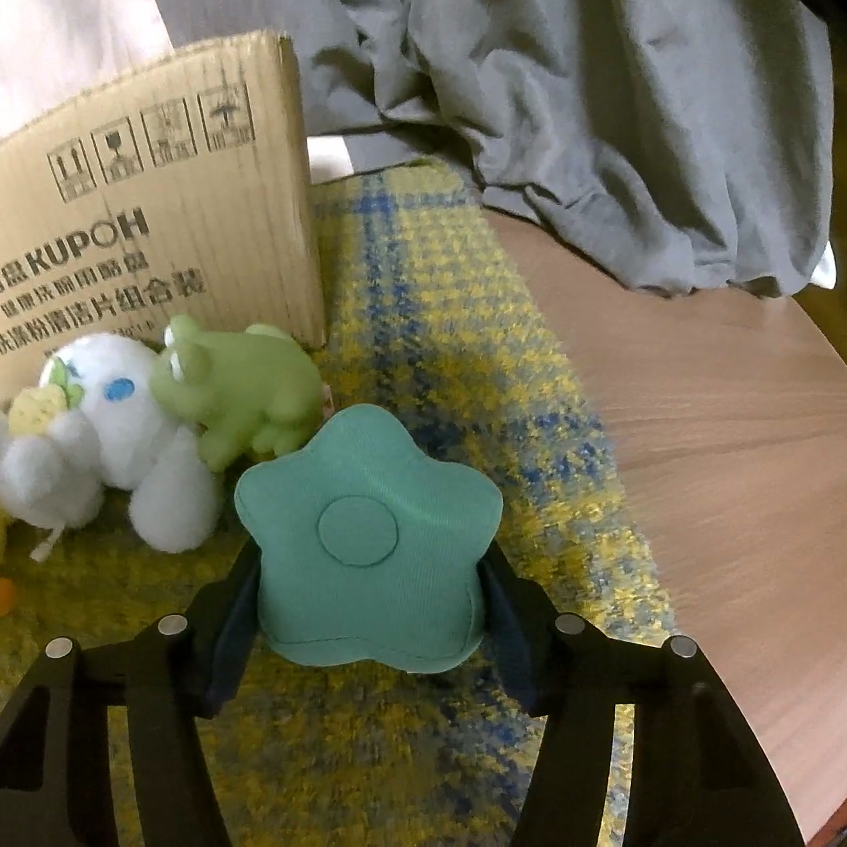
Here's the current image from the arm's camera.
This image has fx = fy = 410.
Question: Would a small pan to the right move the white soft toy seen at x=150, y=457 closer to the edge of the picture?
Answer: Yes

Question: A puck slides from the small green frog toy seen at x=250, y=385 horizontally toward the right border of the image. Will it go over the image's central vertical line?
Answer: Yes

